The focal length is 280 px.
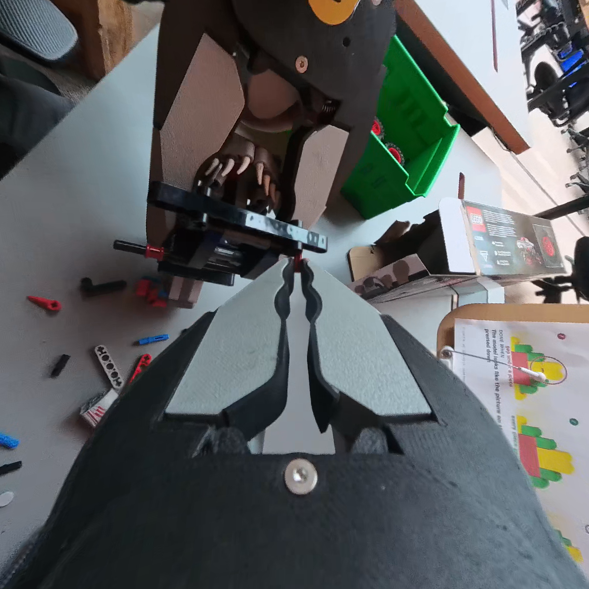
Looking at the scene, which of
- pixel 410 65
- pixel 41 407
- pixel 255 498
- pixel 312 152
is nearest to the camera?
pixel 255 498

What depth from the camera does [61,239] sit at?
237 millimetres

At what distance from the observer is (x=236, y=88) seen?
0.380 feet

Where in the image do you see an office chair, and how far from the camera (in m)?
(17, 23), 0.284 m

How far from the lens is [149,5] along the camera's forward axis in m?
1.10

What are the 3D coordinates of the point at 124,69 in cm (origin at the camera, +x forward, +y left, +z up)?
(29.2, 18.2, 24.3)

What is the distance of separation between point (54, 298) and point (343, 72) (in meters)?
0.26

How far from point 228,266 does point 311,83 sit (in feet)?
0.33

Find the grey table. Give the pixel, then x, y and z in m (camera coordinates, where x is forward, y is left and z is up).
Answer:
[59,179], at (0.244, 0.207, 0.103)

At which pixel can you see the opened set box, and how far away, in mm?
[503,240], 332 mm

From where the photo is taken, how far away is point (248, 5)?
3.95 inches

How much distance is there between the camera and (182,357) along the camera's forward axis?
8.0 centimetres

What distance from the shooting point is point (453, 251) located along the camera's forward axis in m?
0.27

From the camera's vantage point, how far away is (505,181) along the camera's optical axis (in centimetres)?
257.5

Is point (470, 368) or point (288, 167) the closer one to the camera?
point (288, 167)

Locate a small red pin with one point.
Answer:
[296, 263]

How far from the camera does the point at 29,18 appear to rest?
11.42 inches

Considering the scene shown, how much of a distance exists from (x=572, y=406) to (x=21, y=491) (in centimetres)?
47.4

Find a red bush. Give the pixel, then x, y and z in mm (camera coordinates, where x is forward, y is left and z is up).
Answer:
(153, 251), at (139, 70, 22)

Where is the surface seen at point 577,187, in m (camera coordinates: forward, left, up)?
(3.761, -4.005, 1.521)

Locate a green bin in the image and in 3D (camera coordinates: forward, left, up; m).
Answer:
[407,144], at (0.484, -0.205, 0.273)

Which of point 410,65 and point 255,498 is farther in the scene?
point 410,65

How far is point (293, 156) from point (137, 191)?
205 millimetres
